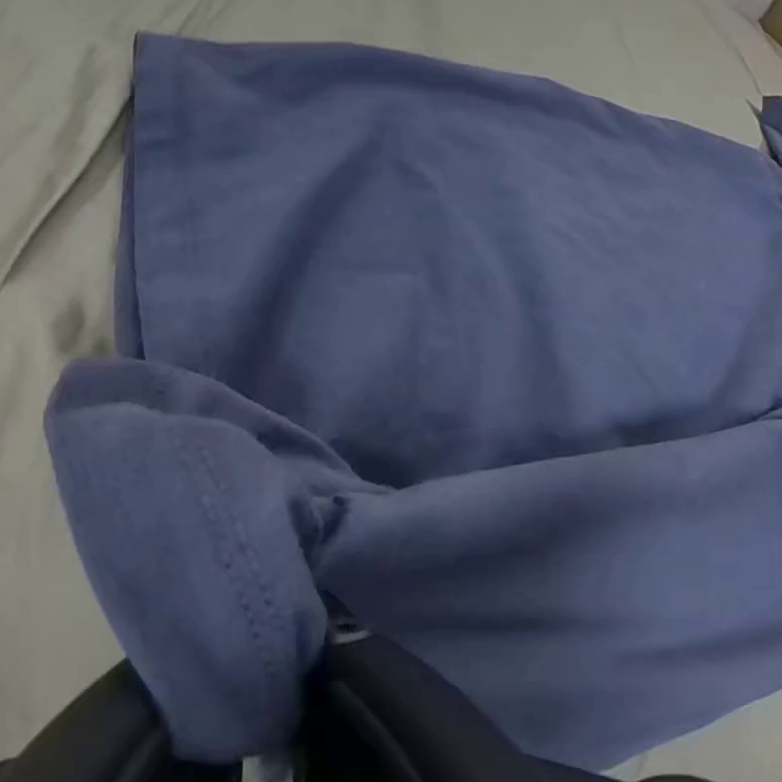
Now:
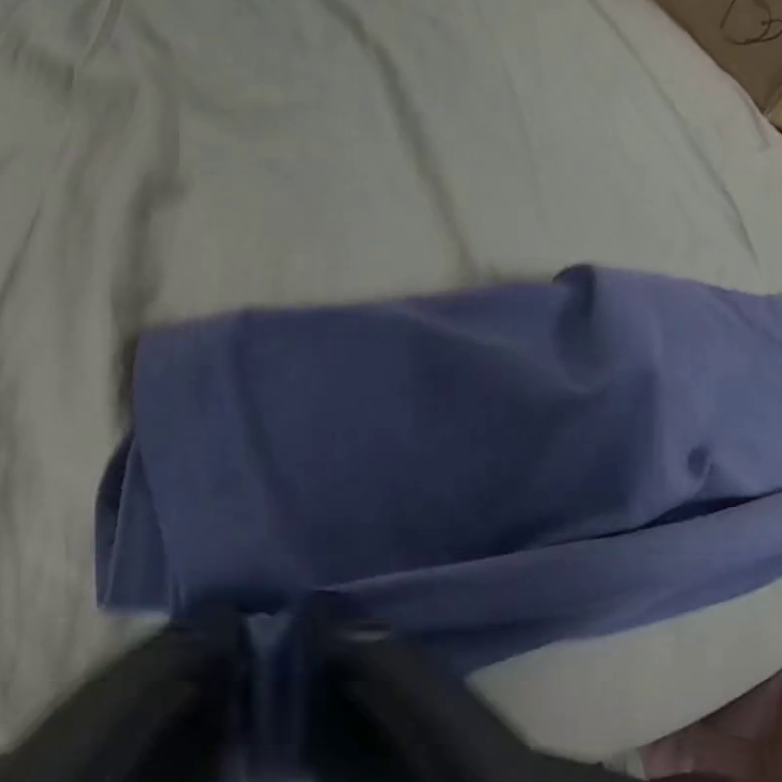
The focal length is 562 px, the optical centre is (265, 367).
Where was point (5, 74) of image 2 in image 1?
out of view
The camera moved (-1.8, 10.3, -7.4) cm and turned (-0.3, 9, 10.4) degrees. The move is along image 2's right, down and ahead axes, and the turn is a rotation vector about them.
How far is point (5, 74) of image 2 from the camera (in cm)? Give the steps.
Same point in image 1: out of view, so can't triangulate
Estimated depth ≈ 23.3 cm
